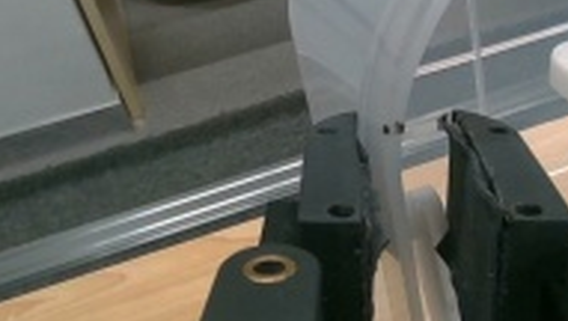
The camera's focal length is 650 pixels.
Input: depth from camera for pixel (328, 153)
(Unit: m) Return JSON.
Output: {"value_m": 0.10}
Input: Which object lies further away from the lens, pixel (63, 230) or pixel (197, 316)? Return JSON.
Output: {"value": "pixel (63, 230)"}
Input: the depth at pixel (117, 236)? (Unit: m) Return JSON.
Output: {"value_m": 1.26}
Input: Verify: pixel (563, 245) has smaller depth from the camera than pixel (126, 257). Return JSON.
Output: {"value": true}
Input: Pixel (284, 84) is how far from the camera? (Unit: m) Return JSON.
Output: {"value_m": 1.51}
Input: How far from pixel (126, 257) is pixel (563, 245)? (Unit: m) Return JSON.
Output: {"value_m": 1.22}
Input: Please give distance of pixel (117, 236) from pixel (197, 316). (Unit: m) Return JSON.
Output: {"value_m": 0.93}
